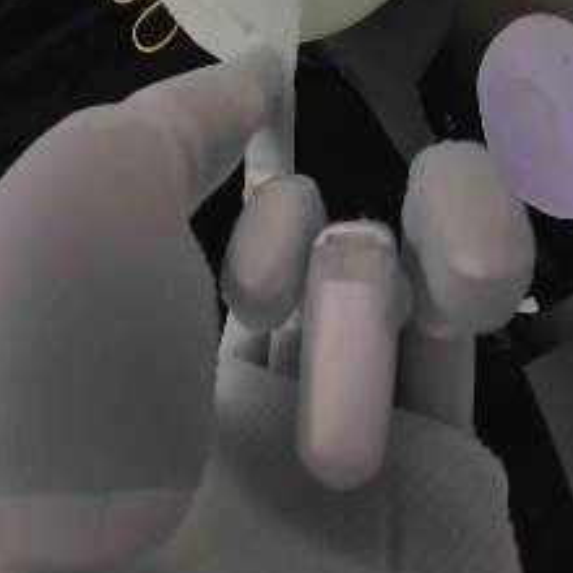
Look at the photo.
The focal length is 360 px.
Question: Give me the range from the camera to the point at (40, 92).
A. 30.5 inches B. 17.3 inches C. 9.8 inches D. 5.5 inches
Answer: A

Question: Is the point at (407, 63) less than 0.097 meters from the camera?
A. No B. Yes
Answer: A

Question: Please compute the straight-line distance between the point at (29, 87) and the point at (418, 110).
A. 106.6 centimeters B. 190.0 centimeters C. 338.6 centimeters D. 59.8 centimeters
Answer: A

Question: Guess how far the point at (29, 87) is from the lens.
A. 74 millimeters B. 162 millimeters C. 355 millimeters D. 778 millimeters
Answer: D

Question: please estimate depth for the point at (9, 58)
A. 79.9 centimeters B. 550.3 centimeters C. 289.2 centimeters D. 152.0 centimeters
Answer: A

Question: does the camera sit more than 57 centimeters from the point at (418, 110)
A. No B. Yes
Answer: A

